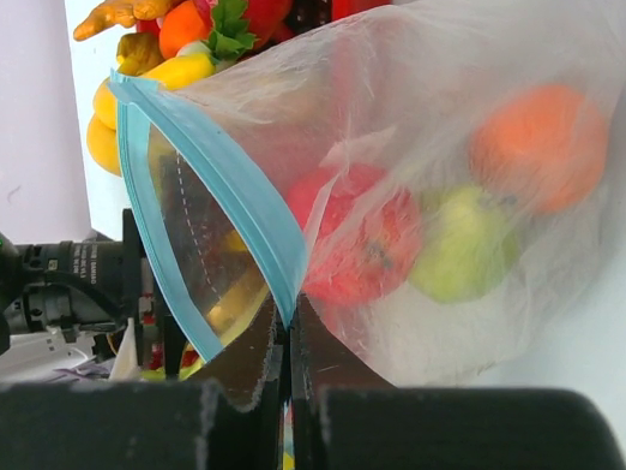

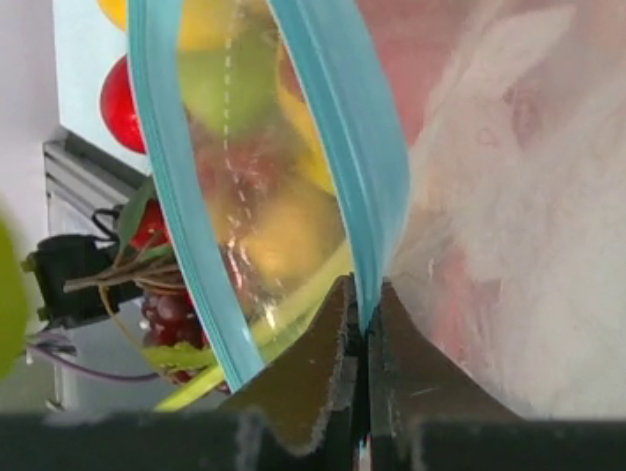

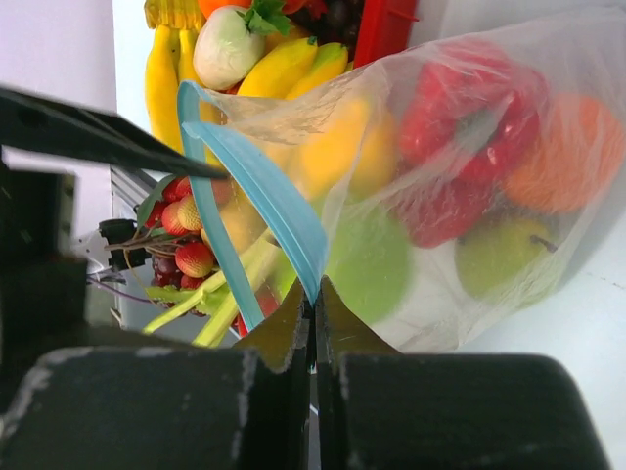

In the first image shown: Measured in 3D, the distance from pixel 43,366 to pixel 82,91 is 50 cm.
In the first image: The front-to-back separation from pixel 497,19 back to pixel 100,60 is 48 cm.
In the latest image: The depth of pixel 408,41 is 34 cm.
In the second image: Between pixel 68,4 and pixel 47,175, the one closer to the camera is pixel 68,4.
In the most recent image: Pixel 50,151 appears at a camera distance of 15 cm.
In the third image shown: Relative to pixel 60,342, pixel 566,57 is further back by 8 cm.
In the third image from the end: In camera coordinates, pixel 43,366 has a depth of 61 cm.
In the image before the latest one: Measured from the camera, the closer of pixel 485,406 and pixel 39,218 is pixel 485,406.
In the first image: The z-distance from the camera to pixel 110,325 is 30 cm.
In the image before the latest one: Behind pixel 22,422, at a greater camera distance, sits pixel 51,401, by 120 cm.
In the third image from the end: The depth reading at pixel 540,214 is 29 cm.
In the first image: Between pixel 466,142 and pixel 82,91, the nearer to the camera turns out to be pixel 466,142.
